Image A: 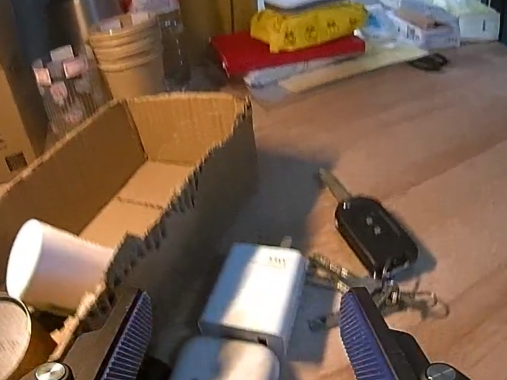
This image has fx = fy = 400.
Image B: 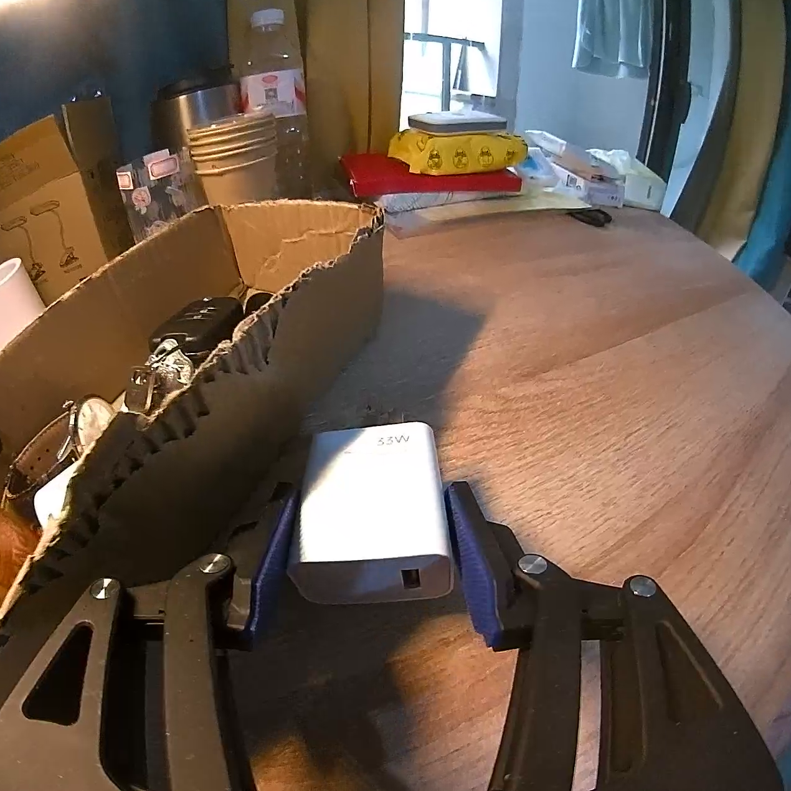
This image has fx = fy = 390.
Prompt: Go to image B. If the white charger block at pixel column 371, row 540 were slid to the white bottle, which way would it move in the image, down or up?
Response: up

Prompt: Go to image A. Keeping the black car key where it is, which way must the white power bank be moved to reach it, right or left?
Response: right

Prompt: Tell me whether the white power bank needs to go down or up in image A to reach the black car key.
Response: up

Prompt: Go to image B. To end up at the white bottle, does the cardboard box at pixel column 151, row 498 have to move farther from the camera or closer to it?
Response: farther

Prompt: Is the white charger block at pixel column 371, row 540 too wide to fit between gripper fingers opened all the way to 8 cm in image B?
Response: nope

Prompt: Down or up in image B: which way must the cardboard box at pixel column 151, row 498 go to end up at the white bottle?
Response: up

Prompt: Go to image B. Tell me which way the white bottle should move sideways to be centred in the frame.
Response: right

